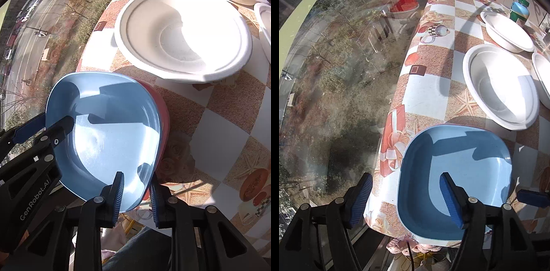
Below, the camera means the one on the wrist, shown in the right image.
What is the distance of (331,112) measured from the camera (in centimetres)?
76.8

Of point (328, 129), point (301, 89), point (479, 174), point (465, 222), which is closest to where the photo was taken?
point (465, 222)

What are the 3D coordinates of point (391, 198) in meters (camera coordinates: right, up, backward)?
(-0.029, -0.082, -0.153)

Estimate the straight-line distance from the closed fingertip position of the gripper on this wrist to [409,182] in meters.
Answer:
0.023

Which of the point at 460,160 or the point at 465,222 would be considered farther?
the point at 460,160

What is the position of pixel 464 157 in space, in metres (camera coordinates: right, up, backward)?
(0.060, -0.025, -0.142)

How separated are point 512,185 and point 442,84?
0.173 meters

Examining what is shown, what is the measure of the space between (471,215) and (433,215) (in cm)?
9.2

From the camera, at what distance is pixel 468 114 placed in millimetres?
152

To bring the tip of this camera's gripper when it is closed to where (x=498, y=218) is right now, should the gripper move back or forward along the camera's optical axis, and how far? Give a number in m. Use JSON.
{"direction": "back", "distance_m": 0.071}

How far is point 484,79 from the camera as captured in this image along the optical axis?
0.502 feet

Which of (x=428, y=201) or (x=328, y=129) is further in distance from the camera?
(x=328, y=129)

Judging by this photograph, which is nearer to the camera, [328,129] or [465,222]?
[465,222]

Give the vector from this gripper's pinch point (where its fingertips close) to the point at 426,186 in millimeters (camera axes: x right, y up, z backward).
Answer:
(24, -19, -17)

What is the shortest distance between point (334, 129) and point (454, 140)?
0.833 metres

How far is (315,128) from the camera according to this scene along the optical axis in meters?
0.776

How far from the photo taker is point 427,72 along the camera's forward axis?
0.164m

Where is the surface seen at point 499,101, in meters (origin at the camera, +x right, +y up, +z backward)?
(0.120, 0.049, -0.147)

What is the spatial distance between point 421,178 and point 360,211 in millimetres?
86

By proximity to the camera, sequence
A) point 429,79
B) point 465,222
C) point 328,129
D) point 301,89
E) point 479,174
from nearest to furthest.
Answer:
1. point 465,222
2. point 479,174
3. point 429,79
4. point 328,129
5. point 301,89

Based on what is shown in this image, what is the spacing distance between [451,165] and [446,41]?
19.4 cm

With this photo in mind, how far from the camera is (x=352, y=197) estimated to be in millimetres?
74

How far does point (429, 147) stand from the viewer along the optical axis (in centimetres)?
14.3

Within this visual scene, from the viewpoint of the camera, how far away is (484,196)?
13.3 cm

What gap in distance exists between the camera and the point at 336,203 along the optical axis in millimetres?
63

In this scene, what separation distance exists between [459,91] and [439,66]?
0.047 meters

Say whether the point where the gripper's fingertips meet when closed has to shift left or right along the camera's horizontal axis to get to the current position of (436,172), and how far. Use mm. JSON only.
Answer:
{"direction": "right", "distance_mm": 35}
